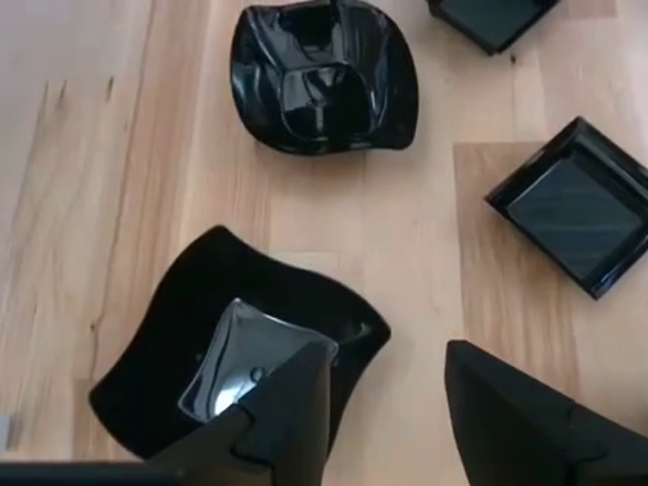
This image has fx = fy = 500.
Prompt: Pulling the square plate near (584, 200) to centre it in the picture: is the trailing edge its left or right side?
Response: right

Prompt: Reading the photo right to left like a line of Arabic text, do you come to the square plate near (584, 200) before or after the photo's centre?
Response: before

